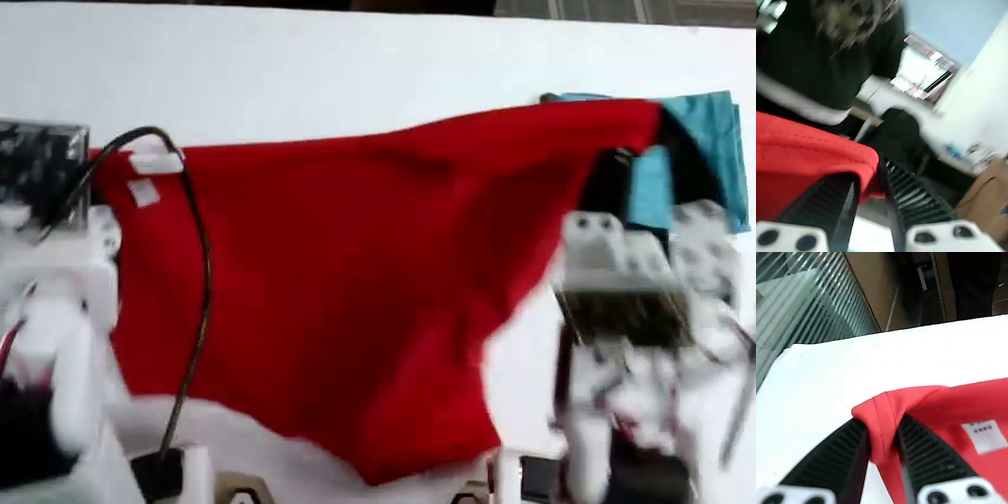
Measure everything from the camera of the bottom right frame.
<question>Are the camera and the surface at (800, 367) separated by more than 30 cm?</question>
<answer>Yep.</answer>
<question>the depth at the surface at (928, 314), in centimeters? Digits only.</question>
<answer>190.7</answer>
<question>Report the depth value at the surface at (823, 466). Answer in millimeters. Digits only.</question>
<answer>90</answer>
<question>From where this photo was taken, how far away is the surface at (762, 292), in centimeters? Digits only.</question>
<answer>71.1</answer>
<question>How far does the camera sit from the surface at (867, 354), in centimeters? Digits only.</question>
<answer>55.5</answer>
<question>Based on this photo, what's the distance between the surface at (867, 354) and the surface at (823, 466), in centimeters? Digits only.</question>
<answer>47.3</answer>
